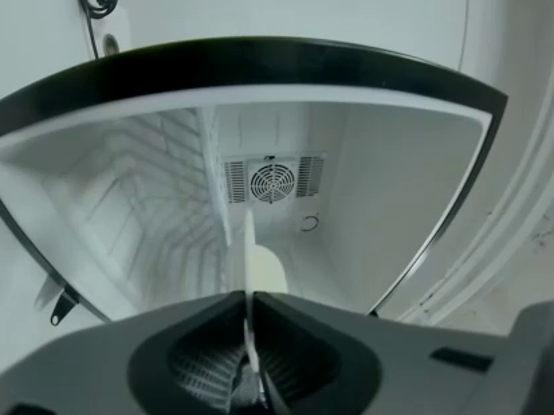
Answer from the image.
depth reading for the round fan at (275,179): 0.354 m.
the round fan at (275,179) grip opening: 0.080 m.
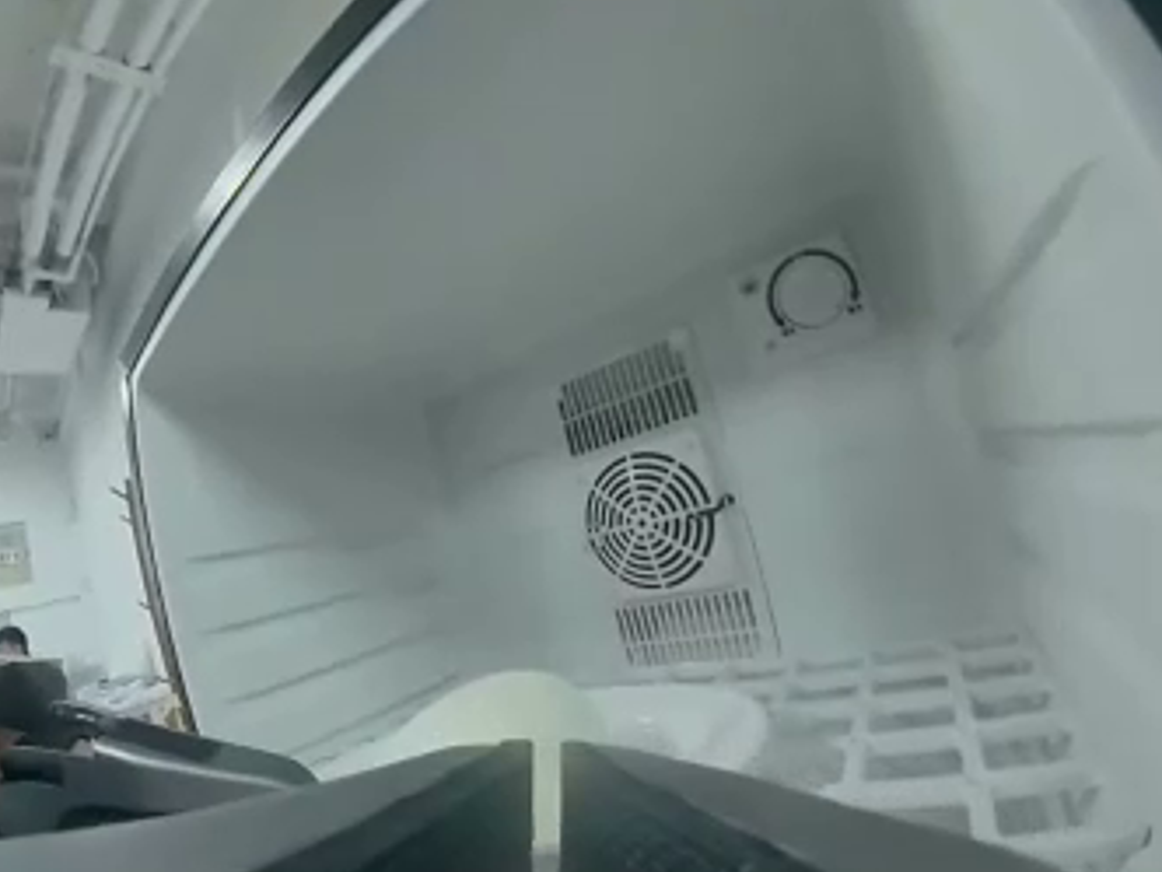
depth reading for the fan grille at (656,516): 0.291 m.
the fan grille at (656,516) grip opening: 0.081 m.
